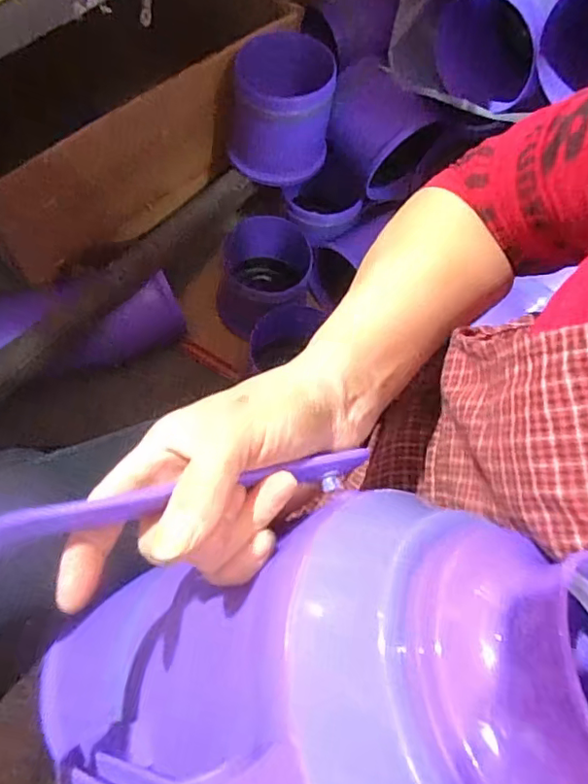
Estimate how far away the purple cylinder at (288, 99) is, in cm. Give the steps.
Endpoints: (290, 29), (268, 186)
Actual span ≈ 23.8 cm
Span in the image = √((290 − 268)² + (186 − 29)²) = 159 px
Focal length ≈ 560 px
Depth = focal length × actual span / span in the image = 560 × 23.8 / 159 = 83.8 cm
